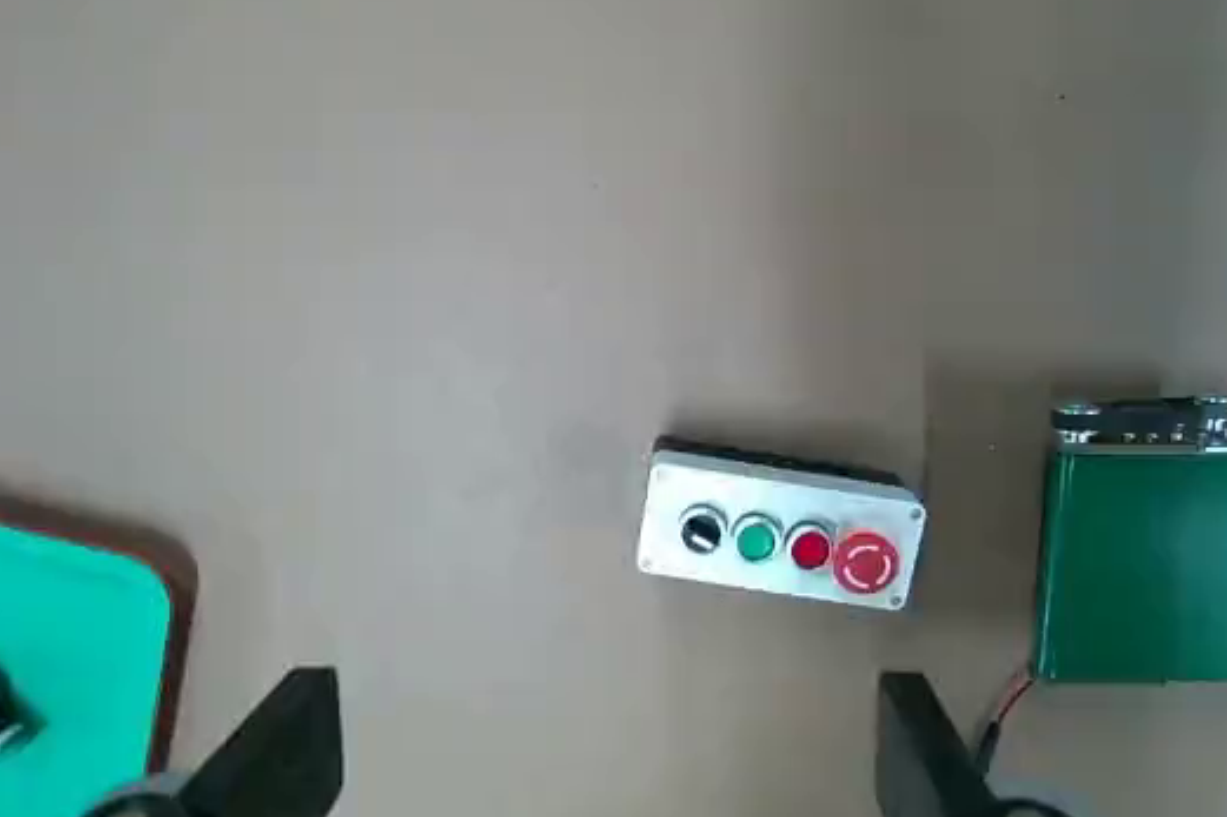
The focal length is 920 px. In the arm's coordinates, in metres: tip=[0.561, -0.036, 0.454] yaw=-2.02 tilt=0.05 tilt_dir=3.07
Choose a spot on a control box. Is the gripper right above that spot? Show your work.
Control box: pixel (780, 528)
Spot straight below the gripper: (650, 349)
Offset right in the picture ~ 0.079 m
Offset up in the picture ~ -0.101 m
Picture right, in the arm's axes = (cos(yaw), sin(yaw)) = (cos(-2.02), sin(-2.02)) = (-0.434, -0.901)
Picture up, in the arm's axes = (-sin(yaw), cos(yaw)) = (0.901, -0.434)
Move = offset right * picture right + offset up * picture up = 0.079 * (-0.434, -0.901) + (-0.101) * (0.901, -0.434) = (-0.125, -0.027) m
Target = tip + move = (0.561, -0.036) + (-0.125, -0.027) = (0.436, -0.063) m
Distance to move = sqrt((-0.125)**2 + (-0.027)**2) = 0.128 m
Lined up (within 0.02 m)? 0.128 >= 0.02, so no
